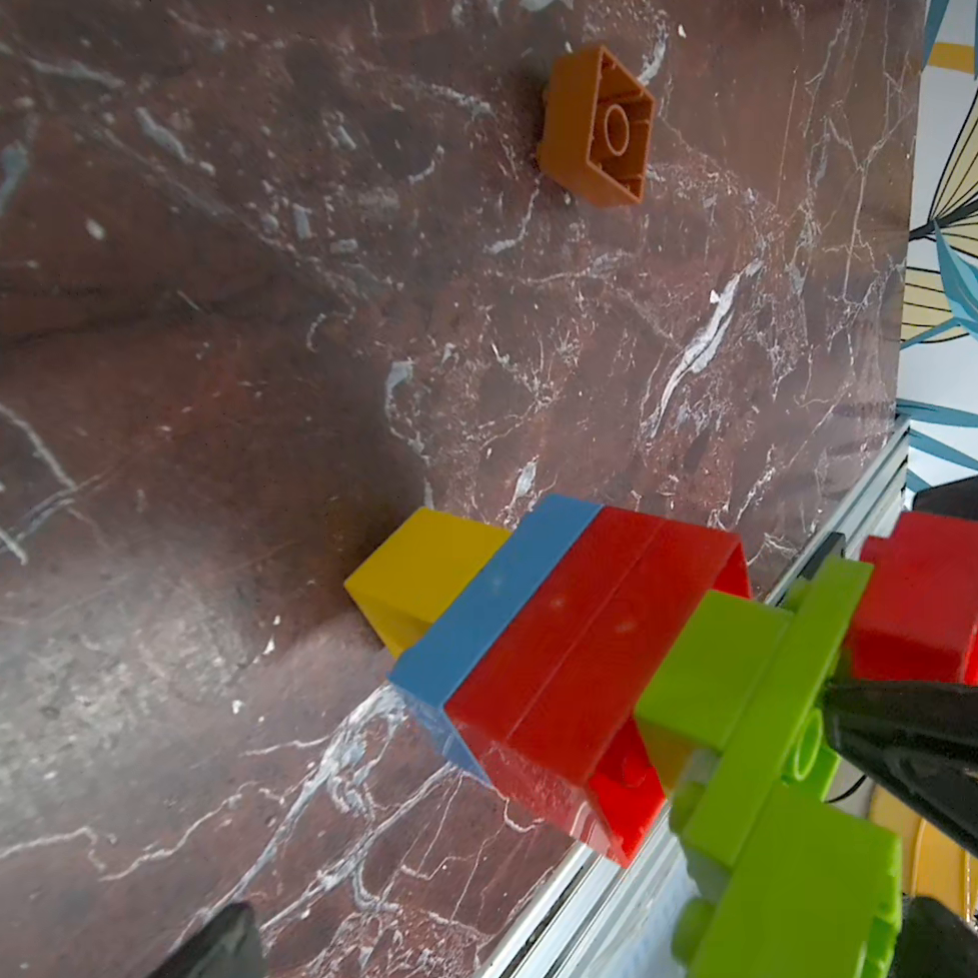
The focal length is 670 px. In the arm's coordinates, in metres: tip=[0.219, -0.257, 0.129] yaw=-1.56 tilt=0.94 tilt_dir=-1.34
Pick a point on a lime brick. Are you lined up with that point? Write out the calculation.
Lime brick: at (795, 945)
Going straight down, the gripper lands at: (195, 687)
Error right in the picture ≈ 0.016 m
Error up in the picture ≈ -0.001 m
Picture right, in the arm's axes = (cos(yaw), sin(yaw)) = (cos(-1.56), sin(-1.56)) = (0.011, -1.000)
Picture up, in the arm's axes = (-sin(yaw), cos(yaw)) = (1.000, 0.011)
Move = error right × picture right + error up × picture up = 0.016 × (0.011, -1.000) + (-0.001) × (1.000, 0.011) = (-0.001, -0.016) m
Goal = tip + move = (0.219, -0.257) + (-0.001, -0.016) = (0.218, -0.273) m
Distance to move = √((-0.001)² + (-0.016)²) = 0.016 m
Lined up (within 0.02 m)? 0.016 < 0.02, so yes
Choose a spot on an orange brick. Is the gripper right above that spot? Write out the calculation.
Orange brick: at (597, 124)
Going straight down, the gripper lands at: (195, 687)
Error right in the picture ≈ 0.131 m
Error up in the picture ≈ 0.133 m
Picture right, in the arm's axes = (cos(yaw), sin(yaw)) = (cos(-1.56), sin(-1.56)) = (0.011, -1.000)
Picture up, in the arm's axes = (-sin(yaw), cos(yaw)) = (1.000, 0.011)
Move = error right × picture right + error up × picture up = 0.131 × (0.011, -1.000) + 0.133 × (1.000, 0.011) = (0.134, -0.130) m
Goal = tip + move = (0.219, -0.257) + (0.134, -0.130) = (0.353, -0.387) m
Distance to move = √(0.134² + (-0.130)²) = 0.187 m
Lined up (within 0.02 m)? 0.187 ≥ 0.02, so no
